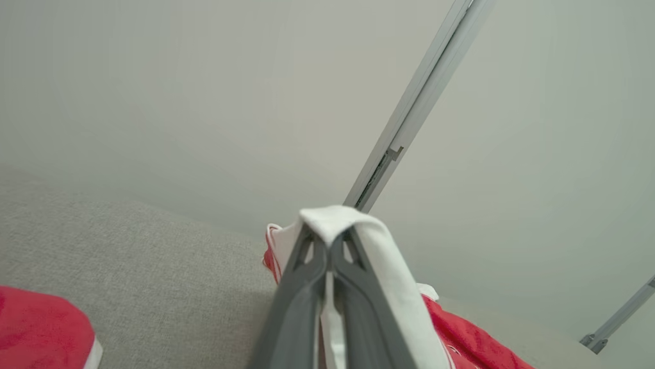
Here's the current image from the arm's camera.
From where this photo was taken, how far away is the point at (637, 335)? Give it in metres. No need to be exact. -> 0.98 metres
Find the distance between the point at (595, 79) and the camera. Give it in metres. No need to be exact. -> 0.66 metres
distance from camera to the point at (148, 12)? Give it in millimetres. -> 525 millimetres
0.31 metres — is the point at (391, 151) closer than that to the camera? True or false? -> False
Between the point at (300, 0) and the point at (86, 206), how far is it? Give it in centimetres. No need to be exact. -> 46 centimetres
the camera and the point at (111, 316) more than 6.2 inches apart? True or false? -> True
